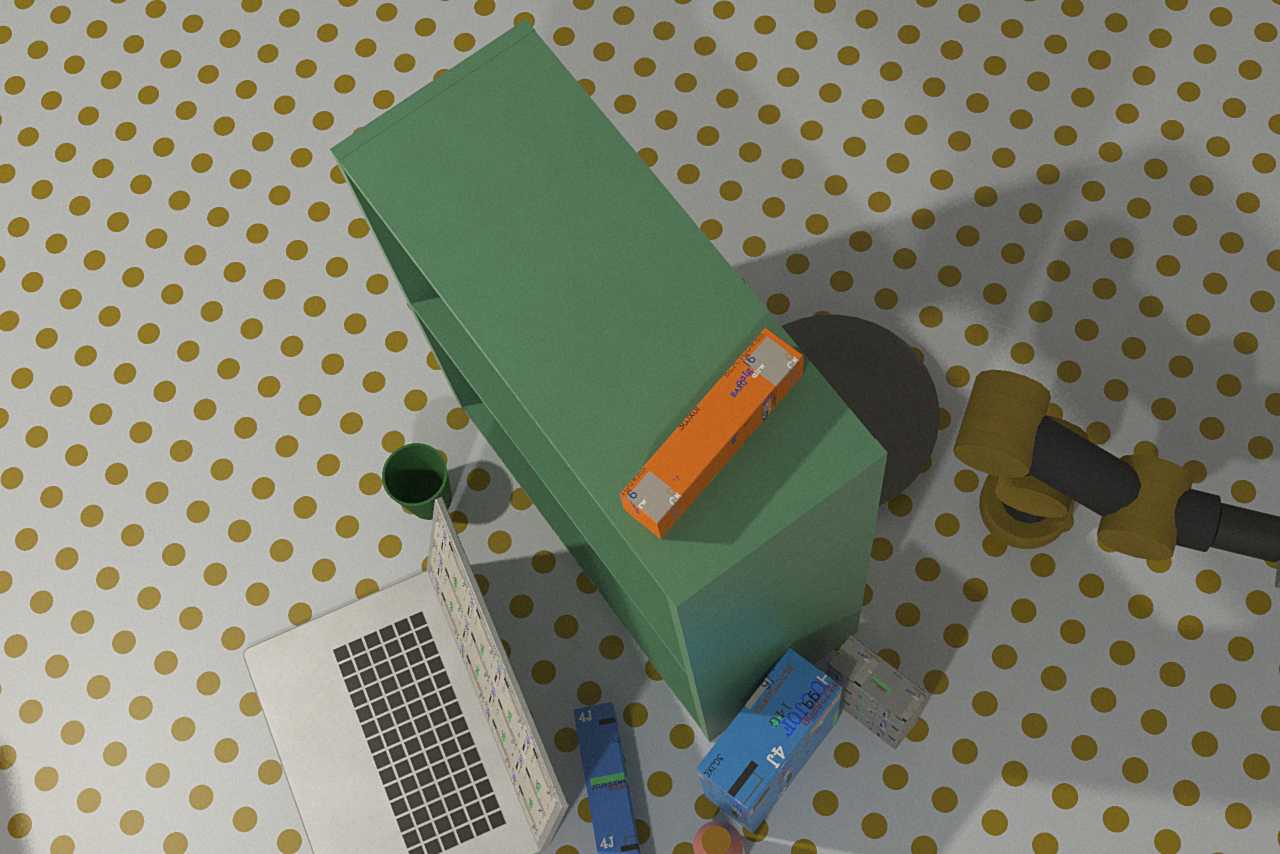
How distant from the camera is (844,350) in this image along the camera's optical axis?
2126 millimetres

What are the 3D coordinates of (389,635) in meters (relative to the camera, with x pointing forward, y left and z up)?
(2.049, 0.288, -0.240)

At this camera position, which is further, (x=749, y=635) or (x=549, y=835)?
(x=549, y=835)

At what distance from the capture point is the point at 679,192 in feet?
7.29

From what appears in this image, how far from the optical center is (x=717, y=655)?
5.374ft

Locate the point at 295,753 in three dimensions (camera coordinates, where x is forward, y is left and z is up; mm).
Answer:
(2013, 389, -369)

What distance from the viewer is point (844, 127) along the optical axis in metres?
2.23

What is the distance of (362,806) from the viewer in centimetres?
198.7

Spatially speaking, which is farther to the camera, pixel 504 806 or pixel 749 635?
pixel 504 806

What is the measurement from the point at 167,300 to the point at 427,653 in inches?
22.63

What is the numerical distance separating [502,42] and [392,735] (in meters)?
0.83

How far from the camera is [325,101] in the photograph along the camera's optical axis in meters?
2.31

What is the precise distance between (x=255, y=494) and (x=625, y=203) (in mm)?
812

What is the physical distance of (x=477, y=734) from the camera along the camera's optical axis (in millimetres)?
2004

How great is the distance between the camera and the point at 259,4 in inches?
92.99

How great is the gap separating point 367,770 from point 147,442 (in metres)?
0.50

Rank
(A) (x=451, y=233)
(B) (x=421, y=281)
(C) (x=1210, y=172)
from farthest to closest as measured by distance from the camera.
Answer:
(C) (x=1210, y=172) > (B) (x=421, y=281) > (A) (x=451, y=233)
